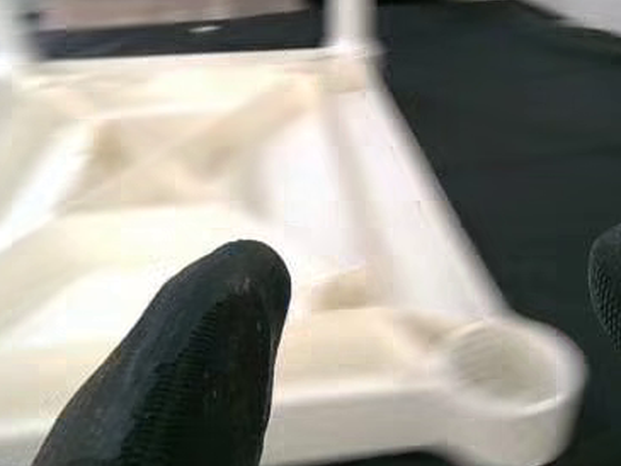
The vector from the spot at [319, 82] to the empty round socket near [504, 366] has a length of 41 centimeters.
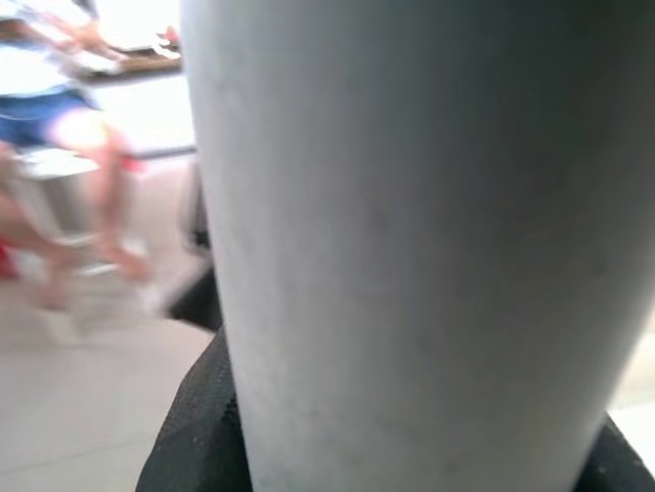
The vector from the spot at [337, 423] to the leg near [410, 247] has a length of 3 centimeters.
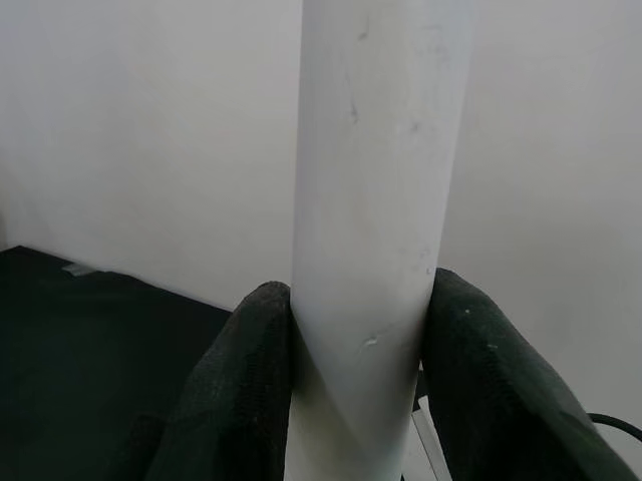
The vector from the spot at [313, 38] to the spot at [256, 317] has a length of 5 centimeters.
